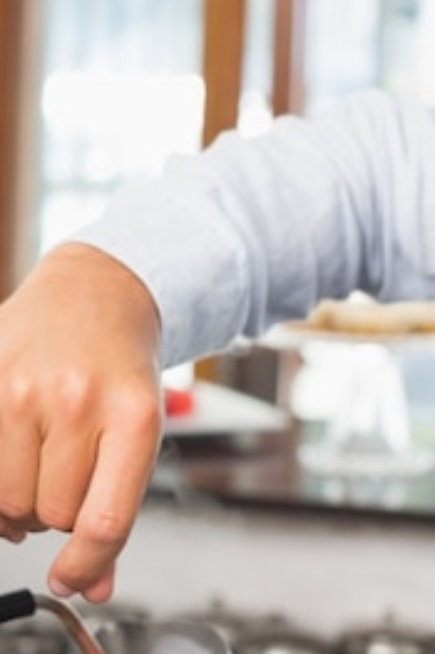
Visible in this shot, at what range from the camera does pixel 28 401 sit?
103cm

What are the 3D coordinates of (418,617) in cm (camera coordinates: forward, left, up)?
(190, -20, -29)

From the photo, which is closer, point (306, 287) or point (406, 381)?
point (306, 287)

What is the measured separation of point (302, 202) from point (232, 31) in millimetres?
3211

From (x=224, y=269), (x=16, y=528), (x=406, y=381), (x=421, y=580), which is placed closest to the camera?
(x=16, y=528)

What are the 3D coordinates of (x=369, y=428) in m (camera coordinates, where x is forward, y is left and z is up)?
(2.36, -0.19, -0.12)

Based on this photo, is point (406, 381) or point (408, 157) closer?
point (408, 157)

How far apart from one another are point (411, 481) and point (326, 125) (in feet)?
2.77

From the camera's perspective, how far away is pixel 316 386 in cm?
448

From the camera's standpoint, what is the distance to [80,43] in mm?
4737

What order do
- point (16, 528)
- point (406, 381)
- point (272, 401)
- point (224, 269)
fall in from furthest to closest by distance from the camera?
point (406, 381), point (272, 401), point (224, 269), point (16, 528)

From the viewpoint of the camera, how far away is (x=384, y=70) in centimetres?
543

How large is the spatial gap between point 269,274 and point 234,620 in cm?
59

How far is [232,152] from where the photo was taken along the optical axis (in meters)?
1.35

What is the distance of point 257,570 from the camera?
6.41 feet

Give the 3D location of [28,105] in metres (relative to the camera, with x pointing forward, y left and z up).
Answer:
(4.72, 0.47, 0.55)

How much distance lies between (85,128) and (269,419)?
2450 millimetres

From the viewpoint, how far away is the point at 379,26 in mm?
5373

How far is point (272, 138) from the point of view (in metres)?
1.38

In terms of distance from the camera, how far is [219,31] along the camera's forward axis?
450 centimetres

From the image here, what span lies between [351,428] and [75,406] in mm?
1351

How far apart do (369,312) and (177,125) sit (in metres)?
2.16
